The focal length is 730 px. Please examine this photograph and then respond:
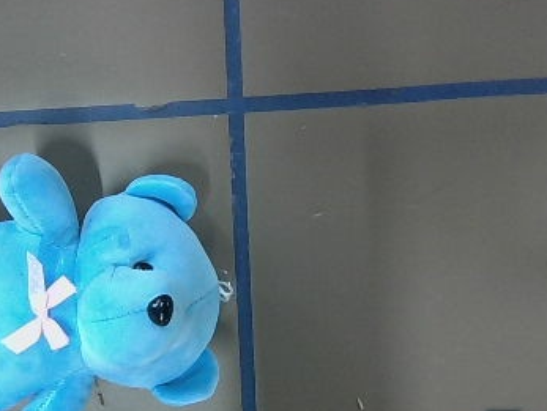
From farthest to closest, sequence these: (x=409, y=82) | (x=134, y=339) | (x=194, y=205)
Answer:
(x=409, y=82), (x=194, y=205), (x=134, y=339)

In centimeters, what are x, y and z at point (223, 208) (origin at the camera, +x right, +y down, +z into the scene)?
(-3.3, 0.2, 47.1)

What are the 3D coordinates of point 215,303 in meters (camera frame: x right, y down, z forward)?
(-0.035, 0.059, 0.438)

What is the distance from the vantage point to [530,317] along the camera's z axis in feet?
1.63

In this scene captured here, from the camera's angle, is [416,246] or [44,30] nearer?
[44,30]

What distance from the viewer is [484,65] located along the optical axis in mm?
482

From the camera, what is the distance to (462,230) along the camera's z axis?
48.9 cm

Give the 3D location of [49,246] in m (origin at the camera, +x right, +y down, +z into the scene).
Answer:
(-0.129, 0.023, 0.411)

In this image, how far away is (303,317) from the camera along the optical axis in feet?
1.58

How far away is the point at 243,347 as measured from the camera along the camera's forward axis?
480 mm

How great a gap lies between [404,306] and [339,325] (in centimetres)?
4.4

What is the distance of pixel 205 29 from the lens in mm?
463

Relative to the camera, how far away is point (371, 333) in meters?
0.49

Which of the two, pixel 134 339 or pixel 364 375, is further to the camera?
pixel 364 375

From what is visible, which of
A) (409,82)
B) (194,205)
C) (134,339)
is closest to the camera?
(134,339)

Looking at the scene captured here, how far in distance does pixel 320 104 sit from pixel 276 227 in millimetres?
83

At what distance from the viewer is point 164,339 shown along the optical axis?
39.7cm

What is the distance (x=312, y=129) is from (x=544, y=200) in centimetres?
15.7

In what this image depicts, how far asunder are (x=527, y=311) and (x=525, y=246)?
4.3 centimetres

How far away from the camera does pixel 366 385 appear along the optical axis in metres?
0.49

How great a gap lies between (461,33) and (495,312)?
0.595ft

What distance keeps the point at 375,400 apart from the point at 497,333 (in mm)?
92
